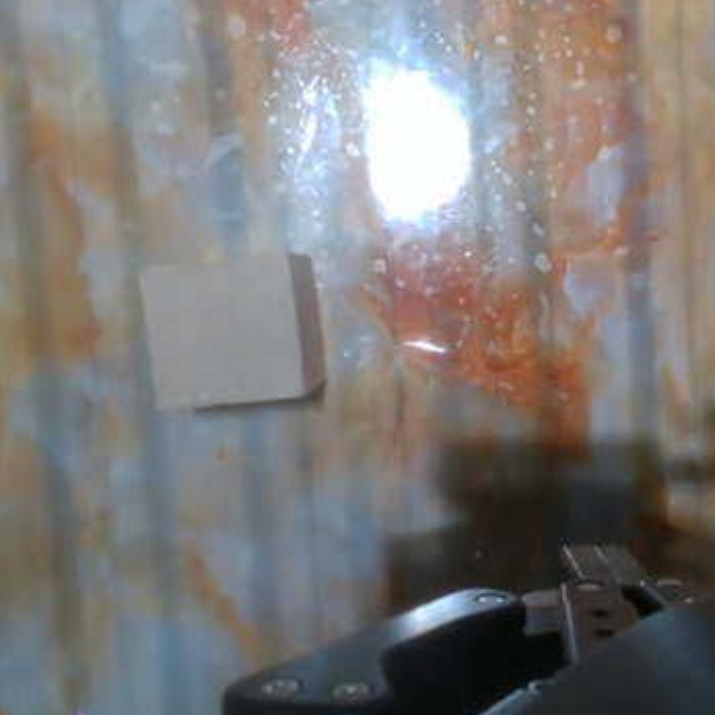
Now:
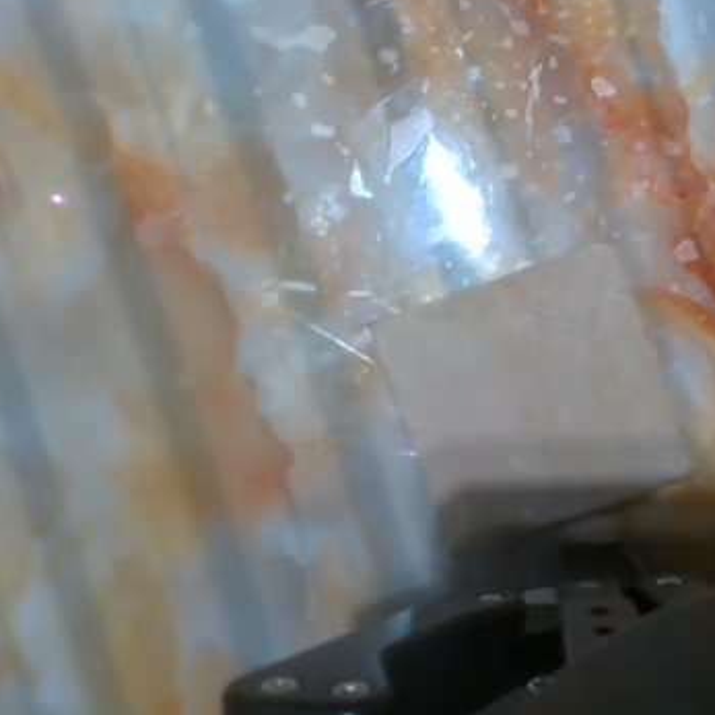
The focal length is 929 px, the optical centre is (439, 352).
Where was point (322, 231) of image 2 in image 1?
[152, 195]
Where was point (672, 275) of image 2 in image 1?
[368, 278]
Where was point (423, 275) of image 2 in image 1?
[211, 239]
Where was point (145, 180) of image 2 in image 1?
[46, 133]
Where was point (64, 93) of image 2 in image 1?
[6, 64]
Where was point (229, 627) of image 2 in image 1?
[40, 426]
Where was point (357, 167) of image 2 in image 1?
[184, 160]
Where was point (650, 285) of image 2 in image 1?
[353, 281]
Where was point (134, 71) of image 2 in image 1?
[54, 61]
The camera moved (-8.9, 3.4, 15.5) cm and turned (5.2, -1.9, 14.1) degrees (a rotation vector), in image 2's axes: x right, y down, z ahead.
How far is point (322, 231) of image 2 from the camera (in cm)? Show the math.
Same point in image 1: (152, 195)
Lens distortion: small
With the camera's turn undone = (152, 195) rotated by (-5.2, 1.9, -14.1) degrees = (168, 350)
Parallax in x = 168 - 322 = -154 px
Pixels from centre = 168 - 439 = -271 px
Depth = (focal length * move right - pixels from centre * move ahead) / parallax = (929 * (-8.9) - (-271) * 15.5) / (-154) = (-8268.1 - (-4200.5)) / (-154) = -4067.6 / (-154) = 26.4 cm
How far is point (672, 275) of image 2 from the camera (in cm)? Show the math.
Same point in image 1: (368, 278)
Lens distortion: small
With the camera's turn undone = (368, 278) rotated by (-5.2, 1.9, -14.1) degrees = (393, 377)
Parallax in x = 393 - 672 = -279 px
Pixels from centre = 393 - 439 = -46 px
Depth = (focal length * move right - pixels from centre * move ahead) / parallax = (929 * (-8.9) - (-46) * 15.5) / (-279) = (-8268.1 - (-713)) / (-279) = -7555.1 / (-279) = 27.1 cm
